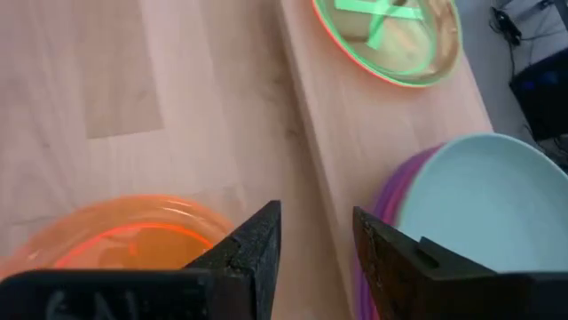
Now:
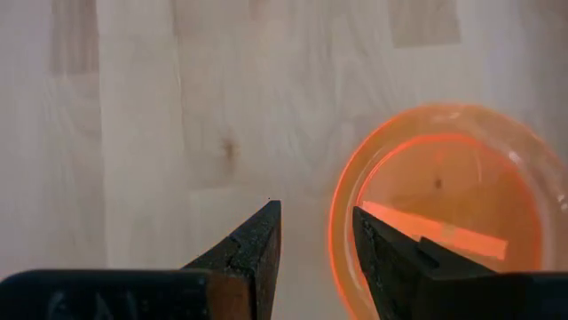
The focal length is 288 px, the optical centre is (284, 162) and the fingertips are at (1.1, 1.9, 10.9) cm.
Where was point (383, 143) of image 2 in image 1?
[69, 238]
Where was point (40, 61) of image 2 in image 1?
out of view
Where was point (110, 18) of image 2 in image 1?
out of view
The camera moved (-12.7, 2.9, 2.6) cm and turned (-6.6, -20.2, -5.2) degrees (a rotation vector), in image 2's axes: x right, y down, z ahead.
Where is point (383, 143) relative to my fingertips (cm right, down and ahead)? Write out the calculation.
In image 1: (69, 238)
Lens distortion: small
Corrected for the turn = (69, 238) rotated by (6.6, 20.2, 5.2) degrees = (197, 182)
Parallax in x = 197 - 383 = -186 px
Pixels from centre = 197 - 284 = -87 px
Depth = (focal length * move right - pixels from centre * move ahead) / parallax = (288 * (-12.7) - (-87) * 2.6) / (-186) = (-3657.6 - (-226.2)) / (-186) = -3431.4 / (-186) = 18.4 cm
Right of the camera = (x - centre x) * depth / focal length = (383 - 284) * 18.4 / 288 = 6.3 cm
Down from the camera = (y - centre y) * depth / focal length = (143 - 162) * 18.4 / 288 = -1.2 cm
Offset = (right, down, depth) - fingertips = (6.3, -1.2, 18.4) - (1.1, 1.9, 10.9) = (5.2, -3.1, 7.5) cm
Between the fingers? no
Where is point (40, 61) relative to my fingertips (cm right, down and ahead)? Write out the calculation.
In image 1: out of view, so can't triangulate
Depth ≈ 17.4 cm
Right of the camera ≈ -15.0 cm
Down from the camera ≈ -6.2 cm
Offset = (right, down, depth) - fingertips = (-15.0, -6.2, 17.4) - (1.1, 1.9, 10.9) = (-16.1, -8.1, 6.5) cm
Between the fingers? no
